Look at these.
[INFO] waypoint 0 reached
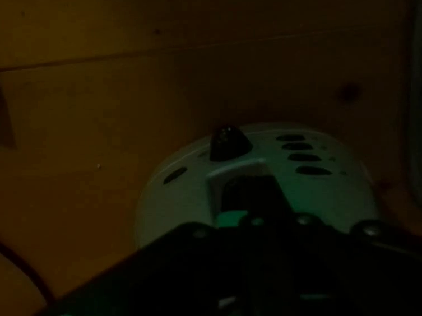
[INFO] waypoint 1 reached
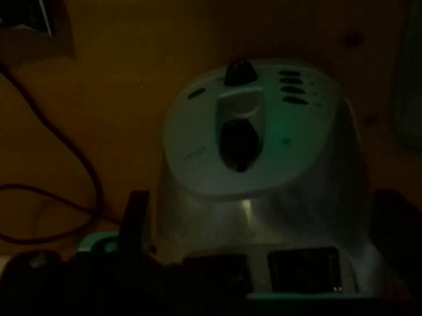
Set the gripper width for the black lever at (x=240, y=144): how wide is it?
0.023m
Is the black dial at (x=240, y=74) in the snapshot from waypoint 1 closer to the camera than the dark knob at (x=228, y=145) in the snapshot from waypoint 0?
no
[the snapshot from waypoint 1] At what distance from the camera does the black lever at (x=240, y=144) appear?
0.221m
